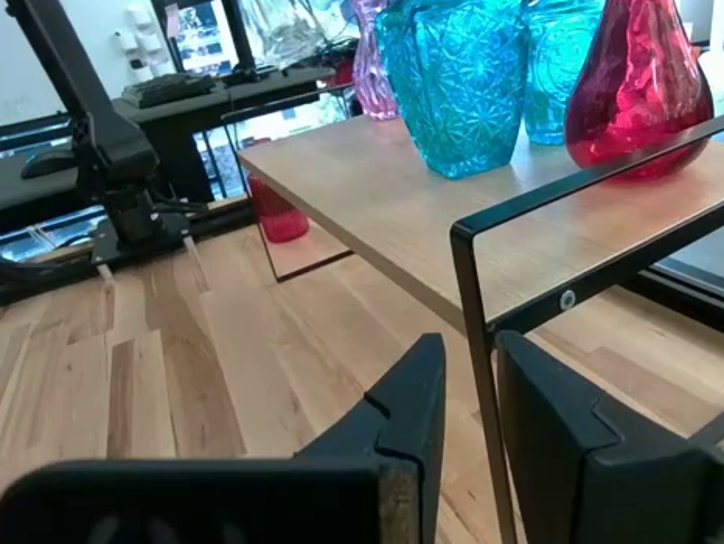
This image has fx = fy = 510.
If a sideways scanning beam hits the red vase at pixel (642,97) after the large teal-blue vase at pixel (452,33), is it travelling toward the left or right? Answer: Right.
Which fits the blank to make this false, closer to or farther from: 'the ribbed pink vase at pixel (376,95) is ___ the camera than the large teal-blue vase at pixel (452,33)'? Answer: Closer to.
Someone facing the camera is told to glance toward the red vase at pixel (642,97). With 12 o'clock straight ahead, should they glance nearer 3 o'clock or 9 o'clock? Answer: 9 o'clock.
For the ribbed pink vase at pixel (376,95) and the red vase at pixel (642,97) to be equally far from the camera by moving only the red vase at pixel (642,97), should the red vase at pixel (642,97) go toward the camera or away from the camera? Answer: Away from the camera.
